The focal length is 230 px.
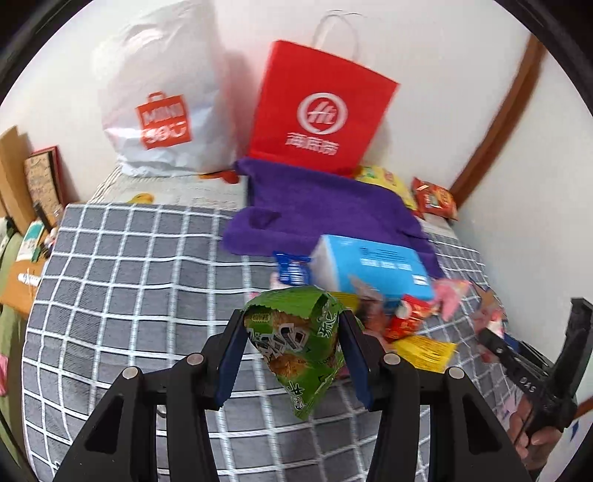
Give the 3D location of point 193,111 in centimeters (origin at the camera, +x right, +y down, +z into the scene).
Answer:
(-15.2, -22.5, 27.5)

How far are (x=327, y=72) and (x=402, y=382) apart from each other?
414mm

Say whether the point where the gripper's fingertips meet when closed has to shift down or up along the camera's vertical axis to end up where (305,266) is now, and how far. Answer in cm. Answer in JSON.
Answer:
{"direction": "up", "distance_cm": 2.4}

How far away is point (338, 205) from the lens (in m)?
0.428

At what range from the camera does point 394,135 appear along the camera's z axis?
1.613 ft

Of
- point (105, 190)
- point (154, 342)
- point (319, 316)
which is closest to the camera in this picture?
point (319, 316)

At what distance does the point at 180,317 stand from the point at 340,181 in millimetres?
390

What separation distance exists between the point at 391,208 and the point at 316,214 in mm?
189

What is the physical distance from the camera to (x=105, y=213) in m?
0.240

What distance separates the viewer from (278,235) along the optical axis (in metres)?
0.278

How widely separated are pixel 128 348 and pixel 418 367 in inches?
12.23

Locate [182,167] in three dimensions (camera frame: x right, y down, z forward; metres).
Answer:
(-0.199, -0.163, 0.357)

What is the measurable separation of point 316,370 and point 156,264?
8.81 inches

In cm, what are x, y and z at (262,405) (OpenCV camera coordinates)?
(-2.6, 13.3, 17.3)

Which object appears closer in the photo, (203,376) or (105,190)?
(203,376)

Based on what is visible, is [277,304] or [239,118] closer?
[277,304]

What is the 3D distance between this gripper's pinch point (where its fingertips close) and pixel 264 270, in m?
0.155

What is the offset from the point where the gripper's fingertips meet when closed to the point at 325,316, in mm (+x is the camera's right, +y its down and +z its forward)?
(15, -9, -33)

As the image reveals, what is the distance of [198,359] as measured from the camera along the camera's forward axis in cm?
7.2

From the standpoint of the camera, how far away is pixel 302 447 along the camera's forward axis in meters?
0.154

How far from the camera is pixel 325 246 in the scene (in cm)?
26.5

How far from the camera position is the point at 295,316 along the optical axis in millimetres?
94

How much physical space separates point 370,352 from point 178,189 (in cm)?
37.4

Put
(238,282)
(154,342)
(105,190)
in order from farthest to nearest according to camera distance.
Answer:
(105,190) → (238,282) → (154,342)

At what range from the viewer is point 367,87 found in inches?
11.92

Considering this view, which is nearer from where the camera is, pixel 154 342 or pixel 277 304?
pixel 277 304

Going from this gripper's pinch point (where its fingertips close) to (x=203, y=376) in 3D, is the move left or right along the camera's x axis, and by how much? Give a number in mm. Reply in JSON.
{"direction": "left", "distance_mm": 31}
